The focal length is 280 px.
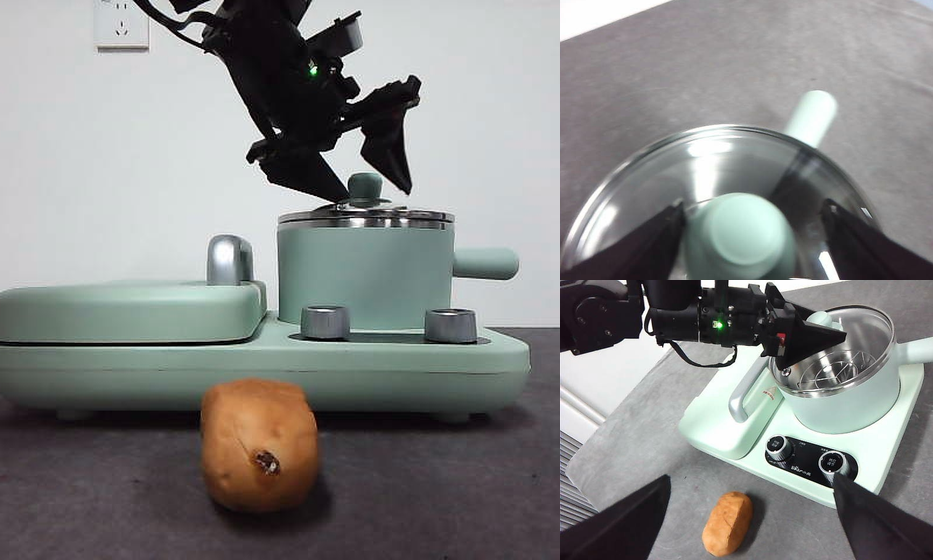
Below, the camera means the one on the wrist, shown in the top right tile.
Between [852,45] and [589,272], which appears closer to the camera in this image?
[589,272]

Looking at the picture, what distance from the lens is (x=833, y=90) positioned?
0.414 meters

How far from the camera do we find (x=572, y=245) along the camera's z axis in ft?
0.435

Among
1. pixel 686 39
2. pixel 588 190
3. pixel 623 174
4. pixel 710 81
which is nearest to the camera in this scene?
pixel 623 174

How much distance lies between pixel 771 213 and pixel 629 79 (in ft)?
1.124

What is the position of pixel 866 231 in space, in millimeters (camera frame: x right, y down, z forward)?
(39, 29, 90)

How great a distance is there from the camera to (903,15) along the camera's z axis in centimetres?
54.7

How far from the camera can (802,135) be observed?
0.216 metres

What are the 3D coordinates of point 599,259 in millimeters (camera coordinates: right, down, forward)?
(-41, 33, 79)

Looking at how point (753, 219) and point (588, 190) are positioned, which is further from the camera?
point (588, 190)

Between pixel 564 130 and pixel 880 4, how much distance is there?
23.54 inches

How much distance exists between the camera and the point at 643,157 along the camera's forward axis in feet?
0.536

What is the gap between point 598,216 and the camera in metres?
0.144

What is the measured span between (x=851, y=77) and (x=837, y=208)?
371 millimetres

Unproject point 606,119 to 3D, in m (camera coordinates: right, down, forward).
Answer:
(-0.170, -0.024, 0.345)

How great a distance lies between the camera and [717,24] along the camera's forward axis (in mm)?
473

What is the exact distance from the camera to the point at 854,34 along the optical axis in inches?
19.50

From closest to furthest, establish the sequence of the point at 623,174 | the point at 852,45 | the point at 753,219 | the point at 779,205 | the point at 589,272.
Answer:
the point at 589,272 < the point at 753,219 < the point at 623,174 < the point at 779,205 < the point at 852,45

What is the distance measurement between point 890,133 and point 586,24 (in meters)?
0.463

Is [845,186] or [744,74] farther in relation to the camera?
[744,74]

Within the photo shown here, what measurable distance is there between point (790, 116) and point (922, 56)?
0.286 meters

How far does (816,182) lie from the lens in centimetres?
17.1

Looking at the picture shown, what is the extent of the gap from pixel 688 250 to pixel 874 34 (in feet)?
1.704
